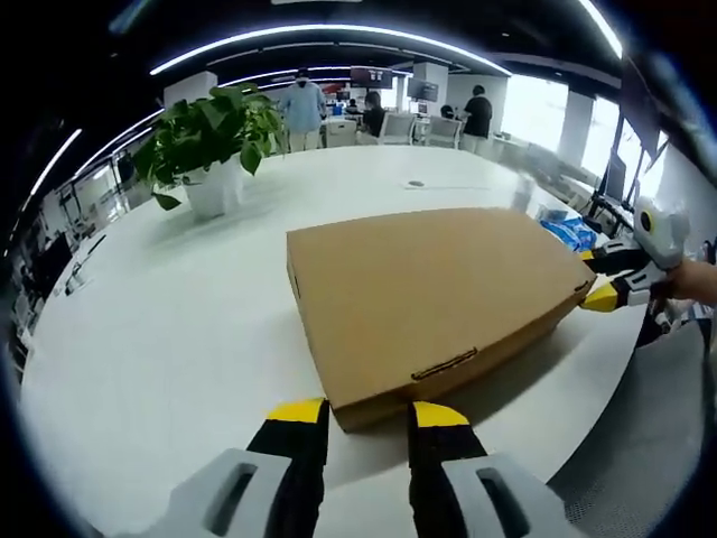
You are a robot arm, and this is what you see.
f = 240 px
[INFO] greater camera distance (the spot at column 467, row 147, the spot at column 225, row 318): The spot at column 467, row 147.
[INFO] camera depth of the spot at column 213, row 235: 14.5 inches.
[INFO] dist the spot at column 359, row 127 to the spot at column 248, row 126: 105.9 inches.
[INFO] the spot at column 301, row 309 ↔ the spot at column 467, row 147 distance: 144.7 inches.
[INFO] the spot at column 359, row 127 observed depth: 95.7 inches.
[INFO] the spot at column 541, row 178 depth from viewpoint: 82.7 inches.
